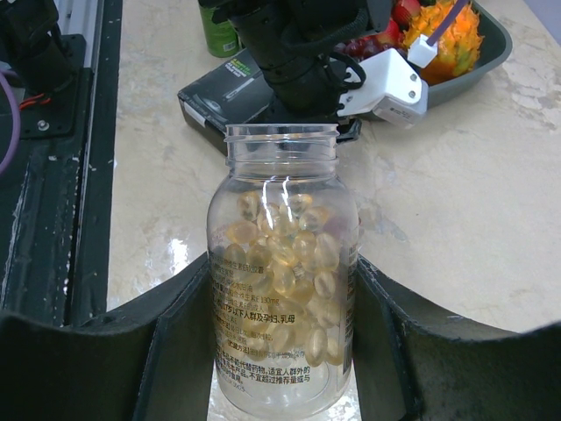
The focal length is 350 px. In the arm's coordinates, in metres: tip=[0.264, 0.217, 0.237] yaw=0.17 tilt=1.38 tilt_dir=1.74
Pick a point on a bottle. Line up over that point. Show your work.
Bottle: pixel (283, 218)
Going straight down, the gripper lands at: (284, 257)
Error right in the image ≈ -0.002 m
Error up in the image ≈ -0.010 m (as if seen from straight overhead; perspective puts the point's pixel above the landing spot)
Image right, in the arm's axes = (cos(yaw), sin(yaw)) = (cos(0.17), sin(0.17)) = (0.986, 0.169)
Image up, in the arm's axes = (-sin(yaw), cos(yaw)) = (-0.169, 0.986)
Move = error right · image right + error up · image up = -0.002 · (0.986, 0.169) + (-0.010) · (-0.169, 0.986) = (0.000, -0.010) m
New position = tip + move = (0.264, 0.217) + (0.000, -0.010) = (0.264, 0.207) m
Length of the move = √(0.000² + (-0.010)²) = 0.010 m
Lined up before the move (within 0.02 m)? 0.010 < 0.02, so yes
